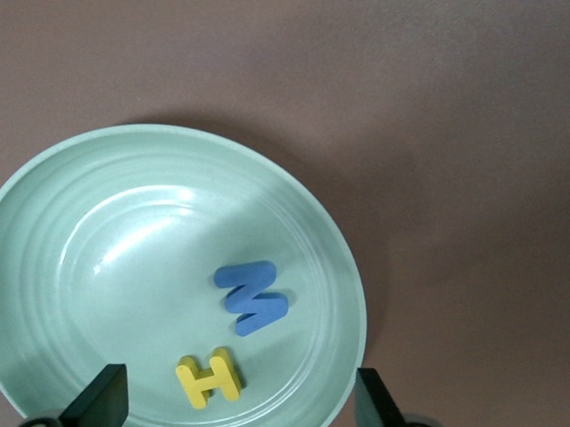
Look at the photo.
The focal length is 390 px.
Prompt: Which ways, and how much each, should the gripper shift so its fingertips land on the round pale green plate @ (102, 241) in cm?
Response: 7.7 to the left, then 5.8 up, then 4.7 forward

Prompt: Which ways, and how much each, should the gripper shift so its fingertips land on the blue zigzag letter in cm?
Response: 0.8 to the right, then 2.3 up, then 4.2 forward

